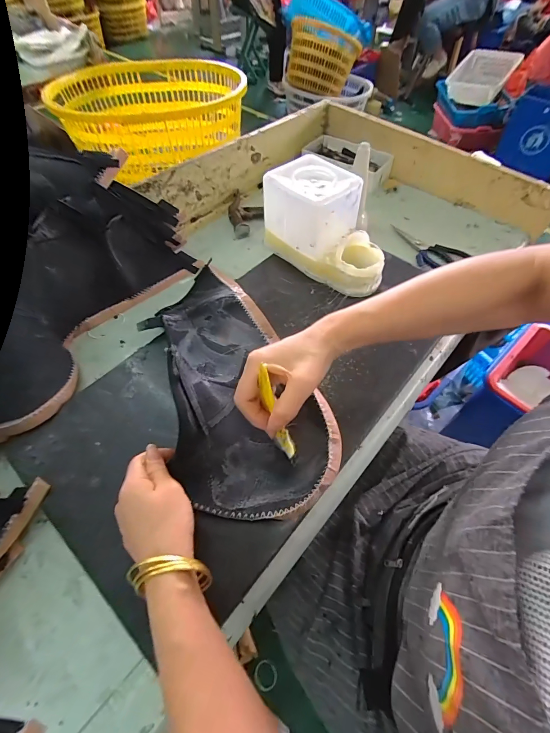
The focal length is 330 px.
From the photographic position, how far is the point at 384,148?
29.21 inches

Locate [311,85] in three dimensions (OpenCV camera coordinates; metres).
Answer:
(0.245, -1.877, 2.179)

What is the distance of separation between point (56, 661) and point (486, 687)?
1.128 feet

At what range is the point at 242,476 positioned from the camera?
34.9cm

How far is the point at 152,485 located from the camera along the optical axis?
0.281m

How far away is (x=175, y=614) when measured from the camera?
0.224m

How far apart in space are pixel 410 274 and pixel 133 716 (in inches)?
24.57

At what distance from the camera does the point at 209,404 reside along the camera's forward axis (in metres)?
0.357

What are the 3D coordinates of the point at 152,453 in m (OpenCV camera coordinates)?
(-0.119, 0.084, 0.318)

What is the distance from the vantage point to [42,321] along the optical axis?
42.6 centimetres

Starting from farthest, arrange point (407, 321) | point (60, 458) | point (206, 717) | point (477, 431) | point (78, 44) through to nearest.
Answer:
point (78, 44) → point (477, 431) → point (60, 458) → point (407, 321) → point (206, 717)

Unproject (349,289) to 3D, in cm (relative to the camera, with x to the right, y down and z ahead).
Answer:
(11.3, -11.6, 49.4)

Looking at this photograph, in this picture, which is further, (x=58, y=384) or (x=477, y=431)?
(x=477, y=431)

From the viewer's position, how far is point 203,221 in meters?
0.664

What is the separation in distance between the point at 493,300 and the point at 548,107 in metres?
2.600

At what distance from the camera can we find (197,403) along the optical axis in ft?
1.110

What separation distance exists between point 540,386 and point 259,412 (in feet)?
3.248

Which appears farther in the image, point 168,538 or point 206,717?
point 168,538

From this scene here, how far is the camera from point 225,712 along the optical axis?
19.6 centimetres

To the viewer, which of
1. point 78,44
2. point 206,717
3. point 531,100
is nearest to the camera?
point 206,717

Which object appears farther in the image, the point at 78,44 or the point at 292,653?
the point at 78,44

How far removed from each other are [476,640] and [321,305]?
1.321 ft

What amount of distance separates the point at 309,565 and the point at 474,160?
0.757 m
